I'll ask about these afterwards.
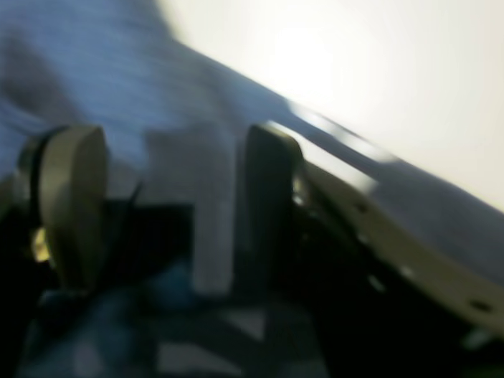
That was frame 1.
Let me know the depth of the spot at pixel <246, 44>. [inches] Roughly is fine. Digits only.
6

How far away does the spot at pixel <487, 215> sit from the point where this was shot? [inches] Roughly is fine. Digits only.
6

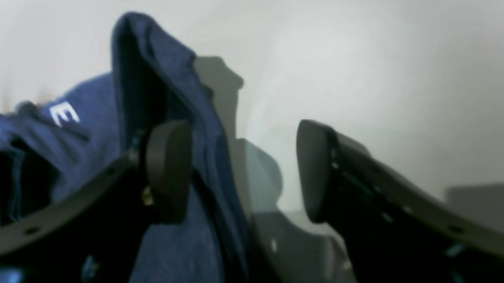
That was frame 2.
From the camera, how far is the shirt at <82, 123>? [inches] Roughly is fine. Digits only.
7

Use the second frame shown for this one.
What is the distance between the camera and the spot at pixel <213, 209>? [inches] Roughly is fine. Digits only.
6

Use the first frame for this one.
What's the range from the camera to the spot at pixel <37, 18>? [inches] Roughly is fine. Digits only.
5

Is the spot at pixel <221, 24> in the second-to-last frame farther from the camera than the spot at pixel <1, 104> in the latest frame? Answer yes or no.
No.

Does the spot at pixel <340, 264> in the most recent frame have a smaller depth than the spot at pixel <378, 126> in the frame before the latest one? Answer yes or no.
Yes.

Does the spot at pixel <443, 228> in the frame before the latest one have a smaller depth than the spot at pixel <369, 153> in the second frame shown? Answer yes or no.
No.

